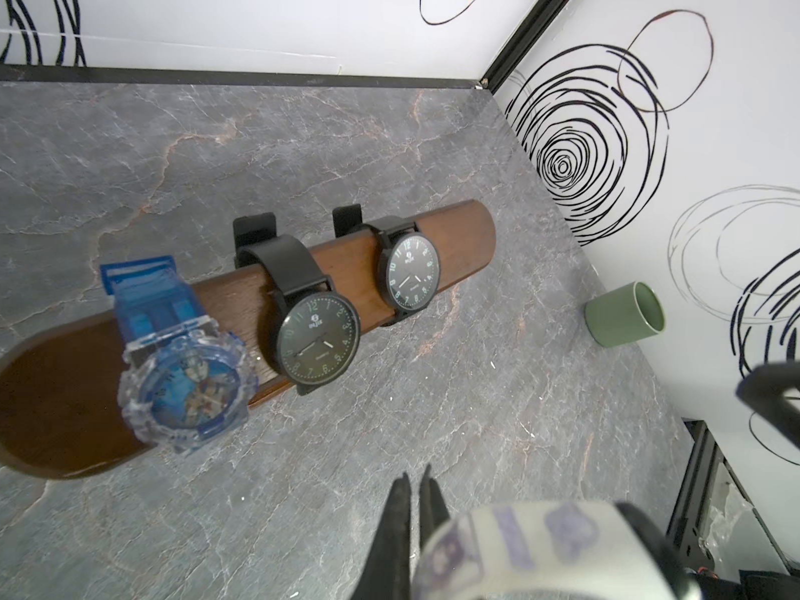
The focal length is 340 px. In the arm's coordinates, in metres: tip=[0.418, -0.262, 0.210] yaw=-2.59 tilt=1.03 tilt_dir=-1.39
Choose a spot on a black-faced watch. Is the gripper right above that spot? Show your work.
Black-faced watch: pixel (318, 326)
Where the gripper would land: (413, 493)
Gap right in the image: about -0.022 m
Gap up in the image: about 0.058 m
Image right, in the arm's axes = (cos(yaw), sin(yaw)) = (cos(-2.59), sin(-2.59)) = (-0.852, -0.524)
Image up, in the arm's axes = (-sin(yaw), cos(yaw)) = (0.524, -0.852)
Move = gap right * image right + gap up * image up = -0.022 * (-0.852, -0.524) + 0.058 * (0.524, -0.852) = (0.049, -0.038) m
Goal = tip + move = (0.418, -0.262) + (0.049, -0.038) = (0.467, -0.300) m
Distance to move = sqrt(0.049^2 + (-0.038)^2) = 0.062 m
Lined up (within 0.02 m)? 0.062 >= 0.02, so no
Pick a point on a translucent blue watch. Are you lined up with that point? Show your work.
Translucent blue watch: pixel (188, 382)
Where the gripper would land: (413, 493)
Gap right in the image: about -0.062 m
Gap up in the image: about 0.030 m
Image right, in the arm's axes = (cos(yaw), sin(yaw)) = (cos(-2.59), sin(-2.59)) = (-0.852, -0.524)
Image up, in the arm's axes = (-sin(yaw), cos(yaw)) = (0.524, -0.852)
Move = gap right * image right + gap up * image up = -0.062 * (-0.852, -0.524) + 0.030 * (0.524, -0.852) = (0.069, 0.007) m
Goal = tip + move = (0.418, -0.262) + (0.069, 0.007) = (0.487, -0.255) m
Distance to move = sqrt(0.069^2 + 0.007^2) = 0.069 m
Lined up (within 0.02 m)? 0.069 >= 0.02, so no
